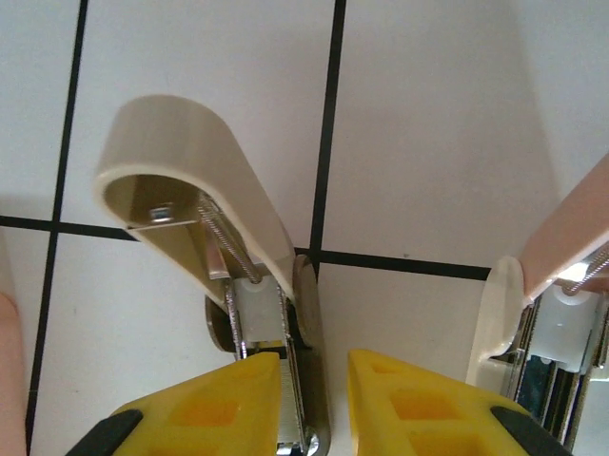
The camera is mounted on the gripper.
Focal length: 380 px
Which sits in front relative to the camera, the stapler at 210,181 or the surface at 88,145?
A) the surface at 88,145 B) the stapler at 210,181
Answer:
B
Distance from camera: which is greater, the surface at 281,25 or the surface at 382,412?
A) the surface at 382,412 B) the surface at 281,25
Answer:
B
Not the pixel distance, the real one: how far is the surface at 88,145 from the stapler at 210,181?
A) 17 centimetres B) 11 centimetres
Answer:
B
What distance is the surface at 568,271 from the camera at?
A) 8 centimetres B) 4 centimetres
Answer:
A
If I drew a straight line from the surface at 505,70 to the surface at 396,86, how long would it be?
A) 2 centimetres B) 3 centimetres
Answer:
B
